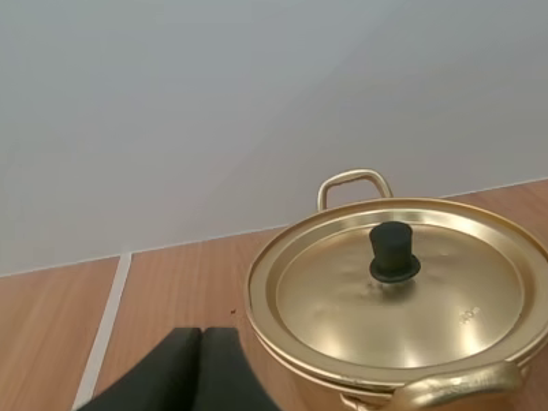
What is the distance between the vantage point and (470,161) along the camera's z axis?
49.6 centimetres

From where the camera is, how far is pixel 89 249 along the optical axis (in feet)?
1.688

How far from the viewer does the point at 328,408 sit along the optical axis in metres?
0.274

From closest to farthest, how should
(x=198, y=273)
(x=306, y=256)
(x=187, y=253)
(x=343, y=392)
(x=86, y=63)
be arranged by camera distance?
(x=343, y=392)
(x=306, y=256)
(x=86, y=63)
(x=198, y=273)
(x=187, y=253)

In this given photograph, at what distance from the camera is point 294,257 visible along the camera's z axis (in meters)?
0.341

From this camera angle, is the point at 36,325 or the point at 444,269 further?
the point at 36,325

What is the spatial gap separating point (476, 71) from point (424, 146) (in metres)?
0.076

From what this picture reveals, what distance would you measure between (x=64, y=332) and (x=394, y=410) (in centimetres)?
29.9

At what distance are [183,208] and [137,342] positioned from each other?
0.145 metres

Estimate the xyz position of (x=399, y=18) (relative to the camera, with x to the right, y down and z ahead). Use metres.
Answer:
(0.101, -0.151, 0.433)

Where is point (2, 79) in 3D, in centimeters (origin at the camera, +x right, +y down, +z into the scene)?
(-22.5, -10.4, 43.4)

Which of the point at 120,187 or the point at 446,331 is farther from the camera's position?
the point at 120,187

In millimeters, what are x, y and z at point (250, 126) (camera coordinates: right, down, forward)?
(-21, -69, 467)

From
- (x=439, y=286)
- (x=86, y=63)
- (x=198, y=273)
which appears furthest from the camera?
(x=198, y=273)

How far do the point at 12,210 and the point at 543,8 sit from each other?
495 millimetres

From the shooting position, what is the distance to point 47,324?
43.8 centimetres

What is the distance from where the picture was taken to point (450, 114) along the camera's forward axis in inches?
18.63

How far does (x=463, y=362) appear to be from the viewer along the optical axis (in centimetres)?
23.6

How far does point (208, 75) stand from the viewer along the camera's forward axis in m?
0.445

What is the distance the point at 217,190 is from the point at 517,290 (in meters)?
0.287

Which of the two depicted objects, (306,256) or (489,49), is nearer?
(306,256)

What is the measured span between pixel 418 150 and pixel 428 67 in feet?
0.247

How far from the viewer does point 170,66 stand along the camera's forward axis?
1.440 ft
